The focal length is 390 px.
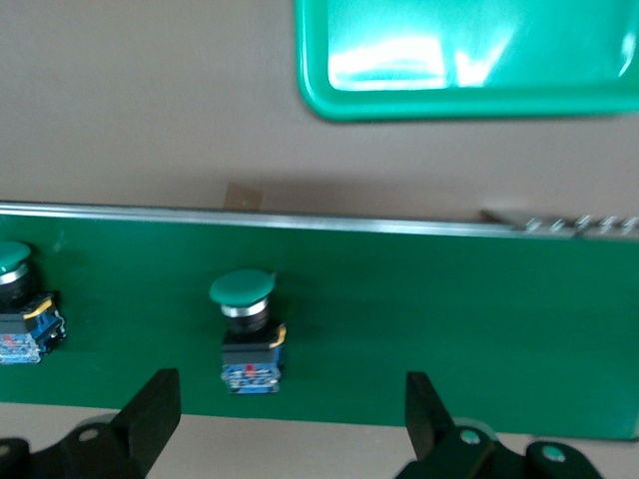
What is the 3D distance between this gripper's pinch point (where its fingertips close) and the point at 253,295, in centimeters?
7.7

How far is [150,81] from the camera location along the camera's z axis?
0.944ft

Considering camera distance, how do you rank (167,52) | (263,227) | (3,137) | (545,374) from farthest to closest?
(3,137) → (167,52) → (545,374) → (263,227)

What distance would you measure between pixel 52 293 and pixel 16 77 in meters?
0.174

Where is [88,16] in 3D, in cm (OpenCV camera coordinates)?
(-17.0, -16.3, 27.8)

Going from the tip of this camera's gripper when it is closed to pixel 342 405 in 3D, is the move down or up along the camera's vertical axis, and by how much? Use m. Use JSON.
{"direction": "down", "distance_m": 0.057}

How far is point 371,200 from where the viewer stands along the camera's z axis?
11.94 inches

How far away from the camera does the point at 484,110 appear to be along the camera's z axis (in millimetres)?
263

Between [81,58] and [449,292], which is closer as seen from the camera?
[449,292]

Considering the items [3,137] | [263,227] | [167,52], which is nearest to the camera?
[263,227]

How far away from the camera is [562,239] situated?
23.4cm

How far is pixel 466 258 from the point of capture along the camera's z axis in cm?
23.9

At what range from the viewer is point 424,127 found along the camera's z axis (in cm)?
28.6

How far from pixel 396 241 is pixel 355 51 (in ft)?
0.469

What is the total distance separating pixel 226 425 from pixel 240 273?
0.669ft

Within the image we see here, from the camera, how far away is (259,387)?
0.818 ft

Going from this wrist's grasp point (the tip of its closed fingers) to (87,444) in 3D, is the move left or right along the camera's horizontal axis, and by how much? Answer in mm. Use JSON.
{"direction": "left", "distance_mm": 51}

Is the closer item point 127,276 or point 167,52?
point 127,276

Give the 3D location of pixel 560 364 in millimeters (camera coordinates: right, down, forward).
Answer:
(161, 83, 258)

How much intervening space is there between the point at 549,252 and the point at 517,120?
106mm

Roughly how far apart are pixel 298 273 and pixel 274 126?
0.119m

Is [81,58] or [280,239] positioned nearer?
[280,239]

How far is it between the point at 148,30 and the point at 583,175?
1.117 ft

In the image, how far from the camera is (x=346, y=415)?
0.902 ft

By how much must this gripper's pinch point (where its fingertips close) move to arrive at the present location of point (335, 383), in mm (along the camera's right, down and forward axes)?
(21, 39, 104)

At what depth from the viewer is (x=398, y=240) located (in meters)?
0.238

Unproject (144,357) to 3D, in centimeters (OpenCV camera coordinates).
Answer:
(-12.5, 8.2, 27.0)
